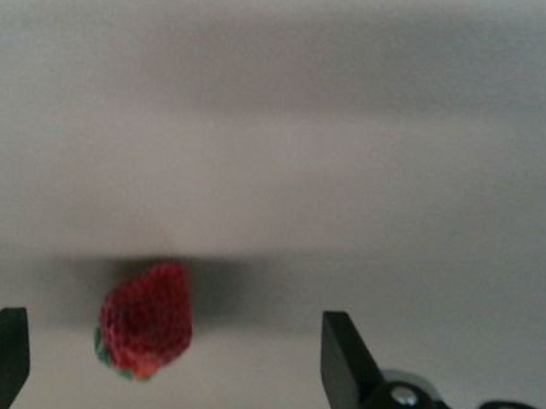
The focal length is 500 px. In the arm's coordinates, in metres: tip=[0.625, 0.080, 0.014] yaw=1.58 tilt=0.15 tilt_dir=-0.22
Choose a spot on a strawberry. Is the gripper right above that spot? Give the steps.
Strawberry: at (146, 322)
Spot straight below the gripper: (180, 322)
Gap right in the image ≈ -0.010 m
Gap up in the image ≈ 0.004 m
Image right, in the arm's axes = (cos(yaw), sin(yaw)) = (cos(1.58), sin(1.58)) = (-0.009, 1.000)
Image up, in the arm's axes = (-sin(yaw), cos(yaw)) = (-1.000, -0.009)
Move = gap right × image right + gap up × image up = -0.010 × (-0.009, 1.000) + 0.004 × (-1.000, -0.009) = (-0.004, -0.010) m
New position = tip + move = (0.625, 0.080) + (-0.004, -0.010) = (0.621, 0.070) m
Length of the move = √((-0.004)² + (-0.010)²) = 0.011 m
Lined up (within 0.02 m)? 0.011 < 0.02, so yes
